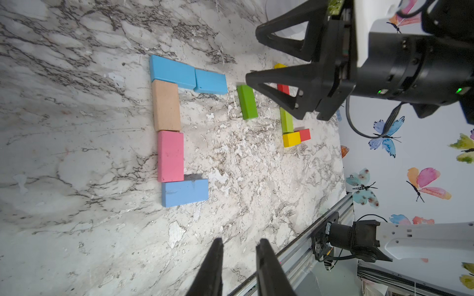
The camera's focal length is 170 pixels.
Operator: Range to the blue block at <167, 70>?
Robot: 219mm
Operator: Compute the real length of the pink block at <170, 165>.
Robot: 59mm
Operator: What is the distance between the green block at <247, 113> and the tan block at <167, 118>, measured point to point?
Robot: 149mm
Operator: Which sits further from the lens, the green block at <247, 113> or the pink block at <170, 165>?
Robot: the green block
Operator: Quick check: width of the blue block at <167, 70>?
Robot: 30mm
